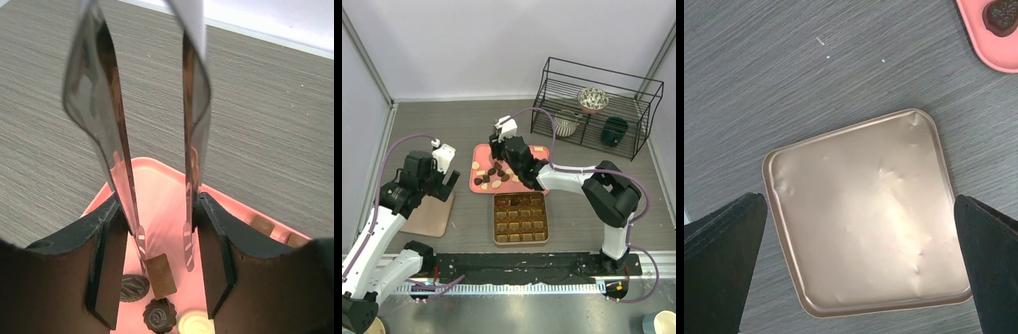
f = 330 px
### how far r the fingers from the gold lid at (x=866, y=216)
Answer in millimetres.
183 millimetres from the fingertips.

